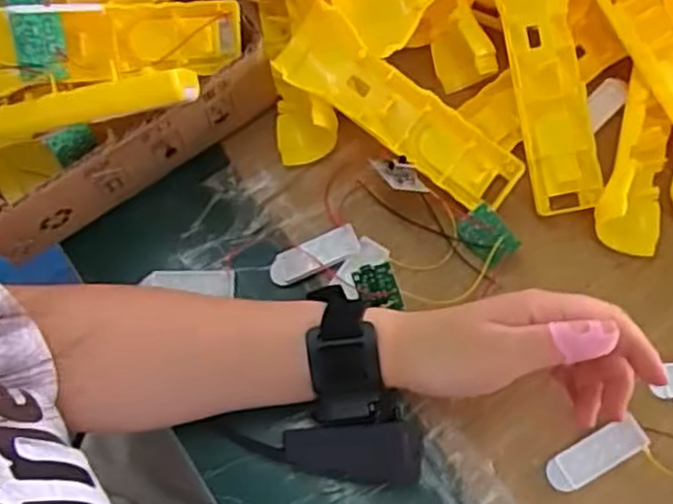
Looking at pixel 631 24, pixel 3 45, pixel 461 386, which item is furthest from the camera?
pixel 631 24

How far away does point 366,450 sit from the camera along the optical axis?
1.298 ft

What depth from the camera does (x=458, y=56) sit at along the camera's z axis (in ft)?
1.631

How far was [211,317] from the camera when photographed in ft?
1.309

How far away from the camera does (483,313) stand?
0.355 meters

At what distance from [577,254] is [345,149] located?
0.536 feet

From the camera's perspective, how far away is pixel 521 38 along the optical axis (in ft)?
1.516

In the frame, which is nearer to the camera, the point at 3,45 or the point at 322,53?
the point at 3,45

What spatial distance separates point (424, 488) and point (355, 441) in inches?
1.98

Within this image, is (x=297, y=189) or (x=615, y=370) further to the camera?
(x=297, y=189)

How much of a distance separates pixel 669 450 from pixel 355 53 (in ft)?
0.952

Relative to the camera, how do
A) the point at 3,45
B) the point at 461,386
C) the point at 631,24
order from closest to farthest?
the point at 461,386
the point at 3,45
the point at 631,24

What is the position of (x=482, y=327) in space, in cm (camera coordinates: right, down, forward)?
(7.0, 3.6, 34.7)

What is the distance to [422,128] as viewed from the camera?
44.9cm

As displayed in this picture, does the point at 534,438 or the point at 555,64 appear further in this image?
the point at 555,64

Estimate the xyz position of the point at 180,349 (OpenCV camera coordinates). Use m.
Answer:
(-0.086, 0.054, 0.399)

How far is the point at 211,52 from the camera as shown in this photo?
42.5cm

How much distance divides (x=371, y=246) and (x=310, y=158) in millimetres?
75

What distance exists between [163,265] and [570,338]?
254mm

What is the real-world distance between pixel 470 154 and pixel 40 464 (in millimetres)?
294

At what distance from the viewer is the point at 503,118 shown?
0.481m

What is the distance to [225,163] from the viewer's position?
0.485 meters

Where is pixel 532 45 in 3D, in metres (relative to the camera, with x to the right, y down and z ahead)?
(0.126, -0.133, 0.470)
